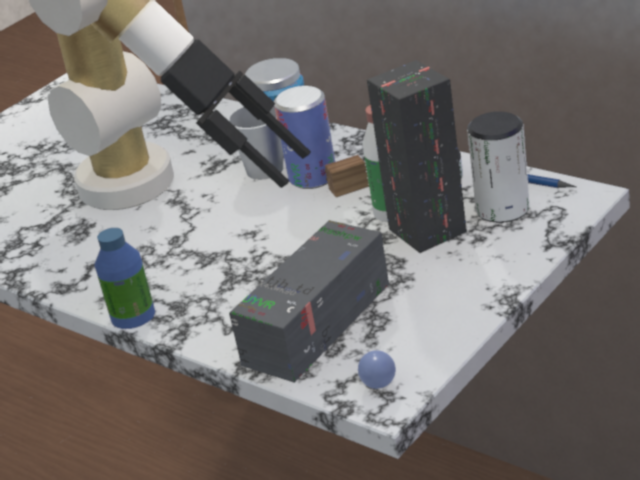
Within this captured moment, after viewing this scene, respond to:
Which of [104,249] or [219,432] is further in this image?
[219,432]

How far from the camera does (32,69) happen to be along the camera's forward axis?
14.348 feet

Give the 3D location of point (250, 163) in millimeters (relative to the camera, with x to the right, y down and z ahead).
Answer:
(-93, -102, 1777)

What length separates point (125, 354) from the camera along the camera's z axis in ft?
9.72

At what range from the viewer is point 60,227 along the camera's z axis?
176.6 cm

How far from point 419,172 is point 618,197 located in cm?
26.7

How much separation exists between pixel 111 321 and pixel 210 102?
11.11 inches

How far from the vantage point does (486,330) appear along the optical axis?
1.44 m

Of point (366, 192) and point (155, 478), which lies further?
point (155, 478)

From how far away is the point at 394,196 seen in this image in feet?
5.20

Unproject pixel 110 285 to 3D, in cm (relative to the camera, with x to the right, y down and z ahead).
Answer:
(-23.9, 5.2, 151.3)

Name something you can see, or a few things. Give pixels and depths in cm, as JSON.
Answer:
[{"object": "block", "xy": [346, 176], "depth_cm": 171.0}, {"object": "can", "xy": [310, 130], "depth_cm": 170.0}]

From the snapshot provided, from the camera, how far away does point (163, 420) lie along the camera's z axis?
2750mm

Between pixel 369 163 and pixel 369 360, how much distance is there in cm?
33.3

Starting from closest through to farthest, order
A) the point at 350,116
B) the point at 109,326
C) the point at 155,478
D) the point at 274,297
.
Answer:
the point at 274,297 < the point at 109,326 < the point at 350,116 < the point at 155,478

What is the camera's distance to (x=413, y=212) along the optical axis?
155.3 centimetres

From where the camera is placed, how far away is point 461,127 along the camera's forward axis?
212.2cm

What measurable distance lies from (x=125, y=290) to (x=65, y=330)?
63.49 inches
